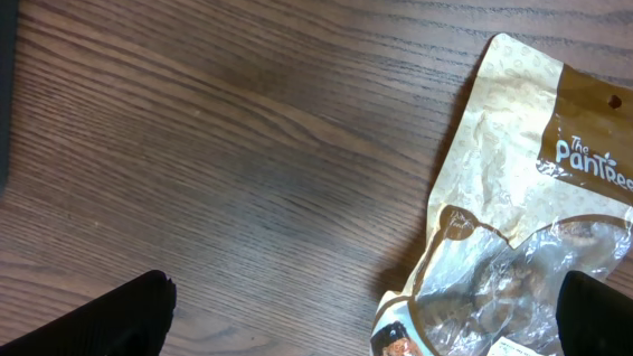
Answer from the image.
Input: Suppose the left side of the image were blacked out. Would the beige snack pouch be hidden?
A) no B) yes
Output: A) no
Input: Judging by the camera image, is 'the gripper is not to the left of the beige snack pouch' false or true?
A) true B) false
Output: B) false
